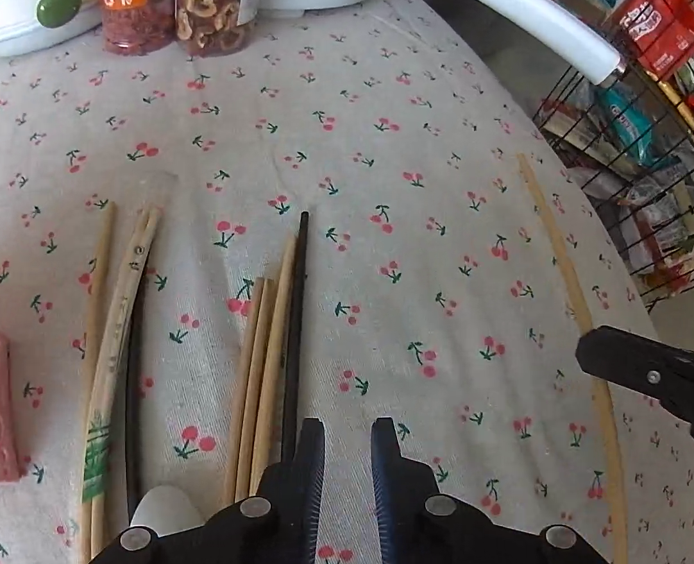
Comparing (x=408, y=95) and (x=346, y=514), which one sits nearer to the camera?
(x=346, y=514)

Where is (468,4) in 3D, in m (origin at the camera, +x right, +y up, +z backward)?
(0.235, 0.562, -0.616)

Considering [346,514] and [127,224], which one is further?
[127,224]

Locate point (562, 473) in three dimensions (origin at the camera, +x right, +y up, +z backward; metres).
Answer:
(0.118, -0.100, -0.171)

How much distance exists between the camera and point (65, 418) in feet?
0.41

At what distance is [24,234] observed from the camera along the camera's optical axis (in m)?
0.15

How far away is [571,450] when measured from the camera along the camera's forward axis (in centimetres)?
17.8

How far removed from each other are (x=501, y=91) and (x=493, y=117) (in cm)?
5.3

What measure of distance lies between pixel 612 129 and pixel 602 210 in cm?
10.5

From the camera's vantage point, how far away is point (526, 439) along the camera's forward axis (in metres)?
0.18

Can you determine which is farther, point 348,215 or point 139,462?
point 348,215

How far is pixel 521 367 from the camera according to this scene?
0.19m

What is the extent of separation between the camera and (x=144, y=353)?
0.15 meters

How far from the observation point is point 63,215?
0.529ft

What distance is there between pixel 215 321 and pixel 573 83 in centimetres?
52.0

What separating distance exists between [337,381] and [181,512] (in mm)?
86

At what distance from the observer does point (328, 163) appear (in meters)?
0.22

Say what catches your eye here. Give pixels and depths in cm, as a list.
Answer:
- black chopstick (296,347): 16.5 cm
